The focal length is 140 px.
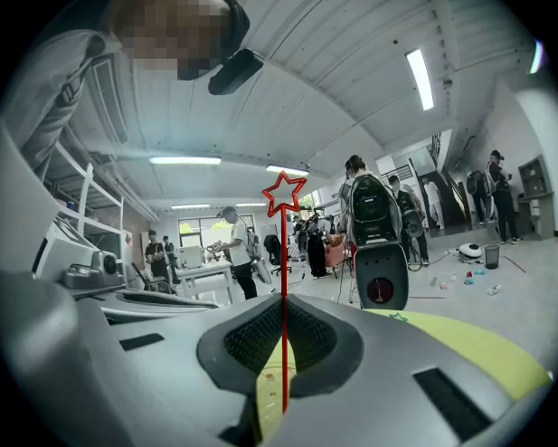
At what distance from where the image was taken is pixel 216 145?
2.408m

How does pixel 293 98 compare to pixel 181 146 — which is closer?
pixel 293 98

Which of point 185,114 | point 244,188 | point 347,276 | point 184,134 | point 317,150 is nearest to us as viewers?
point 185,114

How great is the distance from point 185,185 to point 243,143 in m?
2.233

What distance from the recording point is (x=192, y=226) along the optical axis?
522.6 centimetres

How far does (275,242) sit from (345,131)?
10.830 ft

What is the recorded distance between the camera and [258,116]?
1.950m

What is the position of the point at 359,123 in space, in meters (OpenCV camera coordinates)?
(1.481, -1.870, 1.977)

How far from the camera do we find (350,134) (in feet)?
8.418

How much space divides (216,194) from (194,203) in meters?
0.936

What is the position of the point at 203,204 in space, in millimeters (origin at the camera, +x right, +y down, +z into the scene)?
(-2733, -677, 4617)

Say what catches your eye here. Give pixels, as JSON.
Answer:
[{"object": "star stick", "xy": [284, 194]}]

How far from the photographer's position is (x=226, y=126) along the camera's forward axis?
6.611 ft

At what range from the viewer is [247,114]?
186.8 cm

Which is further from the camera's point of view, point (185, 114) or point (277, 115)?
point (277, 115)

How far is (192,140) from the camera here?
209.9cm

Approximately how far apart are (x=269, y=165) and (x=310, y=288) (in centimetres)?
276.1

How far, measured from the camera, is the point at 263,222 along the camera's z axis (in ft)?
19.879
